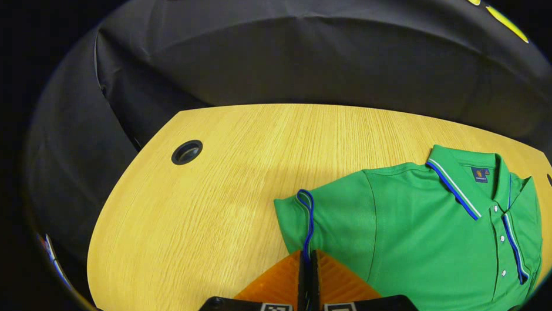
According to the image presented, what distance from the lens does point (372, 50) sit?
0.680ft

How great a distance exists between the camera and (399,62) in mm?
204

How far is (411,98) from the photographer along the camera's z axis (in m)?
0.239

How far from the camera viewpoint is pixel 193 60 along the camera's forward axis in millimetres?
286

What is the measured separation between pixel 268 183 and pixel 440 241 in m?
0.187

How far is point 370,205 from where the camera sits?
148mm

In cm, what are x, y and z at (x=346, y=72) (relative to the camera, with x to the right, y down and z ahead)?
(10.0, -14.9, 24.9)

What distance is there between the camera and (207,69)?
30.1 cm

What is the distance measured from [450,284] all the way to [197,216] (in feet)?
0.857

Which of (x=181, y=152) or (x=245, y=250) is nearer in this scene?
(x=245, y=250)

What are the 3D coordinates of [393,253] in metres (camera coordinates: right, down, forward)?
(0.093, 0.089, 0.111)

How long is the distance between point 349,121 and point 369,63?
11.0 cm

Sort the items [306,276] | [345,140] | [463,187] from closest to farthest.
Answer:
[306,276] → [463,187] → [345,140]

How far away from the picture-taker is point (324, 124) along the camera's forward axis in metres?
0.257

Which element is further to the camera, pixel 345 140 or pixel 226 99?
pixel 226 99

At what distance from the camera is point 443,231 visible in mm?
107
